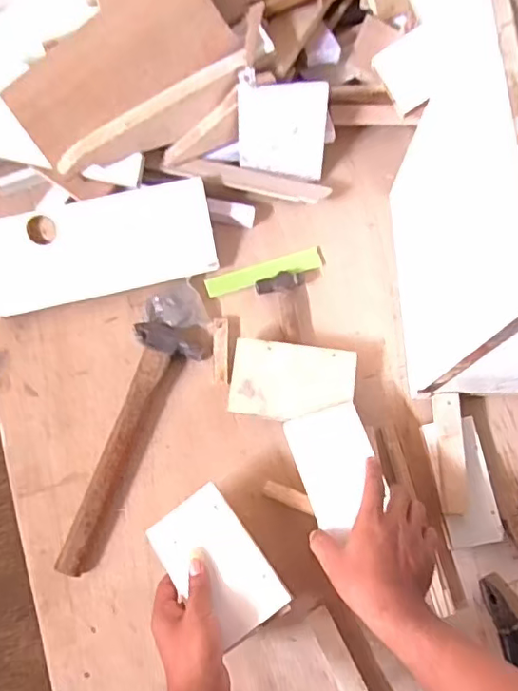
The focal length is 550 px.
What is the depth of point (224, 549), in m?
0.564
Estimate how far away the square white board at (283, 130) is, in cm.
70.8
